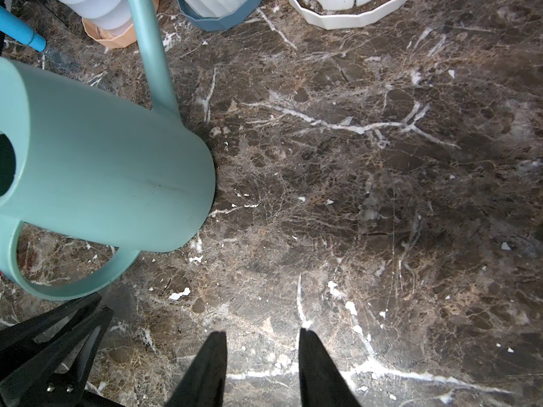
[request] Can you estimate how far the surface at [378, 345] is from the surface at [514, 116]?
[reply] 23.1 centimeters or so.
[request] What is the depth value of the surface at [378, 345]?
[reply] Roughly 21.8 centimeters.
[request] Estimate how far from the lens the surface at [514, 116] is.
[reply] Close to 22.0 centimeters.
